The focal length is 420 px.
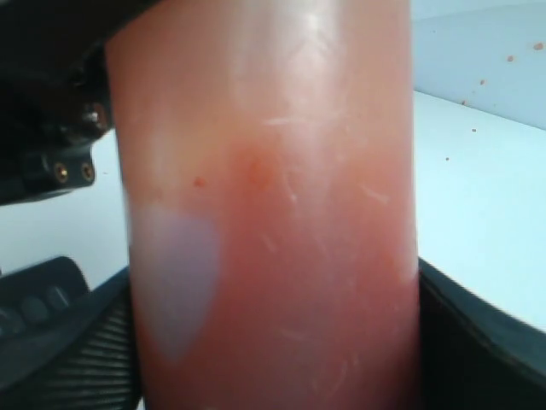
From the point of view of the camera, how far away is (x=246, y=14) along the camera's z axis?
0.076 meters

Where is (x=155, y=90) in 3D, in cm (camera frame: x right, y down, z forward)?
(-2.3, -1.9, 8.2)

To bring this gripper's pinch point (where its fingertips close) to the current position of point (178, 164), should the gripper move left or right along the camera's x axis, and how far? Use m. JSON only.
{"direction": "left", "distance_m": 0.020}

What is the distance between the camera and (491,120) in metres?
0.445

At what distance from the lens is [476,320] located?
80 millimetres

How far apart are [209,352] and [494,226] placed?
0.340 metres

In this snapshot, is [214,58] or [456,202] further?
[456,202]

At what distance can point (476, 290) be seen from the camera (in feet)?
1.015

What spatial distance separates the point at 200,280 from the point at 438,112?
44.1 cm

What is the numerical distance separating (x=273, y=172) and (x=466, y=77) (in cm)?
45.4

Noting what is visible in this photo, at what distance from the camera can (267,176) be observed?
78 mm

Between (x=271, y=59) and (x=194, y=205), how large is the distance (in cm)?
3.1

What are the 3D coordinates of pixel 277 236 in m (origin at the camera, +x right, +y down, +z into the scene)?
(0.001, 0.009, 0.079)

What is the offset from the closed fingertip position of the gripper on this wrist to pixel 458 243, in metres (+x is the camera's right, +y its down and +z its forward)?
(0.147, 0.011, 0.219)

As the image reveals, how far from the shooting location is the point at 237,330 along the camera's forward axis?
0.075 metres

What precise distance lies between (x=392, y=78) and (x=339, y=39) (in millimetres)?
16

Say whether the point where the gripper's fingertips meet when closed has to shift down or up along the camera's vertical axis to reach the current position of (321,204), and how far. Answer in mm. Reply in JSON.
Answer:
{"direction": "up", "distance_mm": 30}

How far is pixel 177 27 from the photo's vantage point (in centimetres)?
7.8

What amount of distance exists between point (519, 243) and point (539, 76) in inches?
7.23

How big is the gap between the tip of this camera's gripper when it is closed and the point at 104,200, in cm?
32.8

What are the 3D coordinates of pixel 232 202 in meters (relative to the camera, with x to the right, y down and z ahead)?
(-0.008, 0.003, 0.079)

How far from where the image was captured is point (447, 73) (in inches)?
18.63

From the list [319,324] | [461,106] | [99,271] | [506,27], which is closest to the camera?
[319,324]

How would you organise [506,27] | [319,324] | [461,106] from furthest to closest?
[461,106]
[506,27]
[319,324]

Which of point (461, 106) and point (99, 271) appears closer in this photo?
point (99, 271)

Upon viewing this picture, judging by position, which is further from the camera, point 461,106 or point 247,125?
point 461,106

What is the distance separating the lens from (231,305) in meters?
0.080
